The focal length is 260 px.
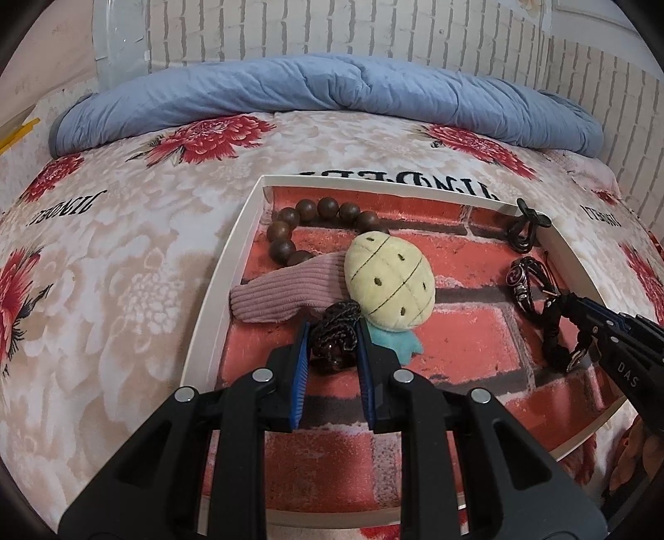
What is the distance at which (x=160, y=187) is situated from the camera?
26.2cm

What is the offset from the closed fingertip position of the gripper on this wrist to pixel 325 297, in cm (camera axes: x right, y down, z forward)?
(-0.3, -1.7, 0.5)

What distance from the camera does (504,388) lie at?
12.5 centimetres

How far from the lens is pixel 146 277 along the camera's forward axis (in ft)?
0.537

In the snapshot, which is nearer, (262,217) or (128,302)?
(128,302)

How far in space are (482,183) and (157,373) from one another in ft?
1.408

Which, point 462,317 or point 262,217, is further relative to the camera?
point 262,217

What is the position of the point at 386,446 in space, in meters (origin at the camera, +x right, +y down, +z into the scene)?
(0.028, 0.092, 0.104)

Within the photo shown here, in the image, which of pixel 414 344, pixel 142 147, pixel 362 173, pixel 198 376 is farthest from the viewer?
pixel 142 147

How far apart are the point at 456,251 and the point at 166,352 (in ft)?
0.789

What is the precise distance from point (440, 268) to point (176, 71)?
80.1 cm

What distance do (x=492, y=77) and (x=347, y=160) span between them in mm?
1103

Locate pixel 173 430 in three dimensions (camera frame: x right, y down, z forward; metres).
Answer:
(-0.042, 0.044, 0.048)

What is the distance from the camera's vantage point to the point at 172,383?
4.50 inches

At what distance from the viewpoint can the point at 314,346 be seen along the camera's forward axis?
0.361ft

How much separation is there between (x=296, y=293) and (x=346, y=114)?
0.524m

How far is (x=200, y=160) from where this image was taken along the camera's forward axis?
0.319 meters

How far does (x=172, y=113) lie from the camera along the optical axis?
17.51 inches

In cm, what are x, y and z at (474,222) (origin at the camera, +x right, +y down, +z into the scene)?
(15.5, -4.6, 24.6)

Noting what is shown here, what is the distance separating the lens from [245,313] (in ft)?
0.473

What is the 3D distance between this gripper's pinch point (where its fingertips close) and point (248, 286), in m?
0.057

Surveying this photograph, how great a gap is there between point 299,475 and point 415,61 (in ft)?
3.877

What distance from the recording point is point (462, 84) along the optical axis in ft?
1.710

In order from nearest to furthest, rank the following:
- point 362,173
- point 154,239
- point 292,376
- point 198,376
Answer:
point 292,376
point 198,376
point 154,239
point 362,173

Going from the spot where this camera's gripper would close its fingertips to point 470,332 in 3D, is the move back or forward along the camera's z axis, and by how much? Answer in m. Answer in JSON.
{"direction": "forward", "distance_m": 0.025}

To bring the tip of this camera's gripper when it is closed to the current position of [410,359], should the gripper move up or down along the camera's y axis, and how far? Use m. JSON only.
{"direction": "down", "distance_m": 0.019}

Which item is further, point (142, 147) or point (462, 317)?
point (142, 147)
